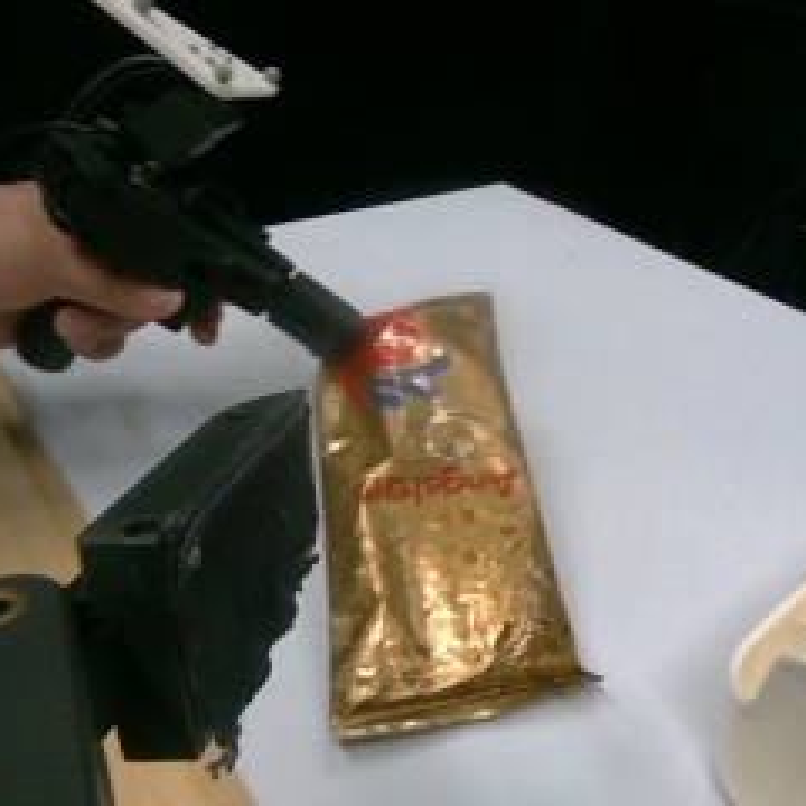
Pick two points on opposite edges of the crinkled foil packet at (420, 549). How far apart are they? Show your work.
True span ≈ 16.0 cm
Opposite edges: (364, 347), (468, 719)
Apparent span = √((468 - 364)² + (719 - 347)²) = 386 px
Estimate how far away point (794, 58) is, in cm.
148.5
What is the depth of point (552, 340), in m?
0.50
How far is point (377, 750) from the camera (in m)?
0.25
